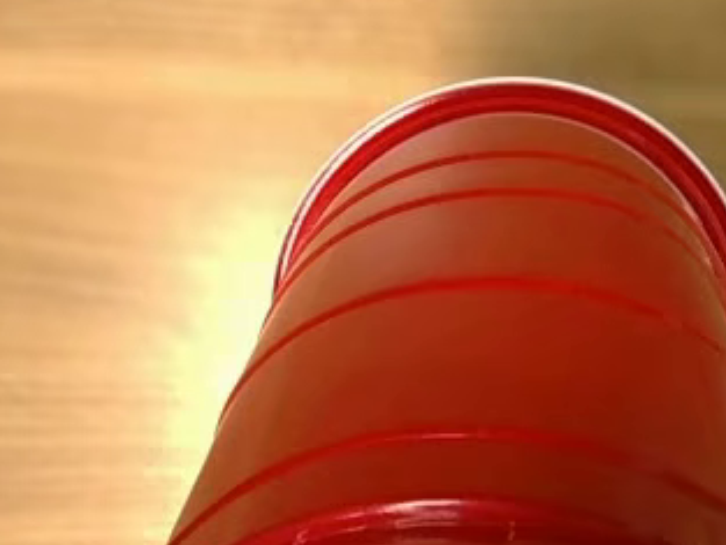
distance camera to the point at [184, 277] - 11 in
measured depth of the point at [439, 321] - 3 in
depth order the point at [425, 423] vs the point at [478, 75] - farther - the point at [478, 75]
